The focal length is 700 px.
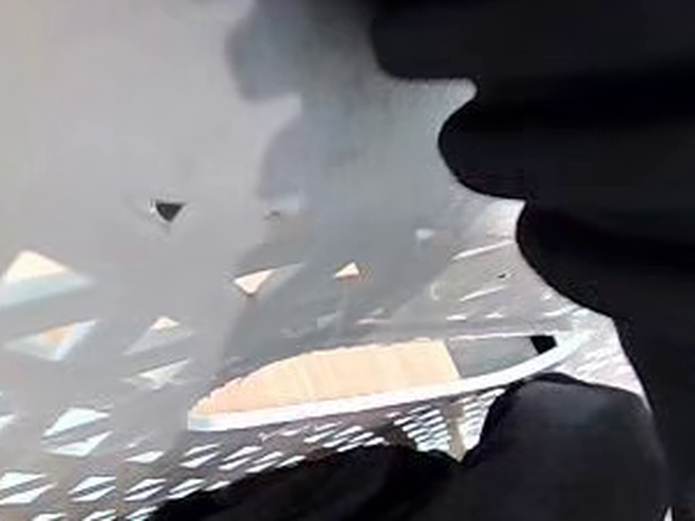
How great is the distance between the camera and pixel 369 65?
68 mm

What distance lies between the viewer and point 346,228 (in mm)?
94

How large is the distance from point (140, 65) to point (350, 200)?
0.115ft

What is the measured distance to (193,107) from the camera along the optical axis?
0.07 meters

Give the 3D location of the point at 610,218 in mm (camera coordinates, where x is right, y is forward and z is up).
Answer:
(20, 55, 3)

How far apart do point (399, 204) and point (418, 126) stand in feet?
0.05

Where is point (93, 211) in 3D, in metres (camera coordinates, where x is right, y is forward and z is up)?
(-0.028, 0.078, 0.005)

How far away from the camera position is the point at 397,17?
0.06 meters

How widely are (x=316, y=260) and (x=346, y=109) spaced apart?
0.094ft

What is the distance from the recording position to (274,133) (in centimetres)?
7.4

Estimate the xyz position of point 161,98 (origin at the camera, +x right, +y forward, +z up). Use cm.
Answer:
(-1.7, 6.6, 1.5)

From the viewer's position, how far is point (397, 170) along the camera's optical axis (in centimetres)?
8.8

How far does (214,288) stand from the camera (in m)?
0.09

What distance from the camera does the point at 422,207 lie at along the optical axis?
9.6cm

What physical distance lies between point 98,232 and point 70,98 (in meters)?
0.02

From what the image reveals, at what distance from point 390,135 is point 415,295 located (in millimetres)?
44

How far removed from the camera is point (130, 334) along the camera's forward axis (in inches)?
3.92
